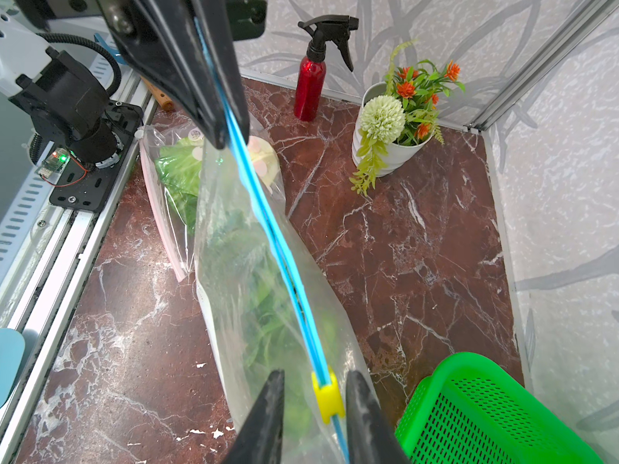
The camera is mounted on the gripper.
Query: How much more distant than the point at (289,416) is the red spray bottle at (312,79)? Use a full sentence.
Result: The red spray bottle at (312,79) is farther from the camera than the point at (289,416) by 0.242 metres.
Query: how far away is the yellow slider at (326,396) from the camera in this shot
Tell me briefly.
Result: The yellow slider at (326,396) sits 0.077 metres from the camera.
Query: Guess how far the point at (478,24) is from the lens. Use a full sentence.
Result: From the lens, the point at (478,24) is about 0.490 metres away.
